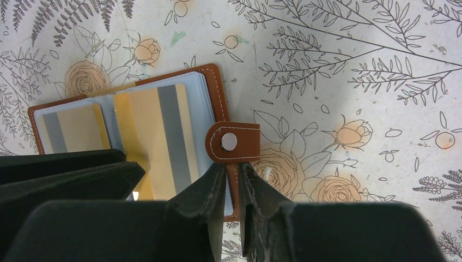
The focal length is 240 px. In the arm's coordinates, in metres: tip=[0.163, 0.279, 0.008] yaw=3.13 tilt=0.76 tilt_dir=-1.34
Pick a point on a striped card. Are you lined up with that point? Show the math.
Striped card: pixel (151, 109)
Going straight down, the gripper lands at: (234, 160)
Gap right in the image ≈ -0.050 m
Gap up in the image ≈ 0.034 m
Image right, in the arm's axes = (cos(yaw), sin(yaw)) = (cos(3.13), sin(3.13)) = (-1.000, 0.012)
Image up, in the arm's axes = (-sin(yaw), cos(yaw)) = (-0.012, -1.000)
Move = gap right * image right + gap up * image up = -0.050 * (-1.000, 0.012) + 0.034 * (-0.012, -1.000) = (0.050, -0.035) m
New position = tip + move = (0.163, 0.279) + (0.050, -0.035) = (0.213, 0.244) m
Distance to move = sqrt(0.050^2 + (-0.035)^2) = 0.061 m
Lined up (within 0.02 m)? 0.061 >= 0.02, so no
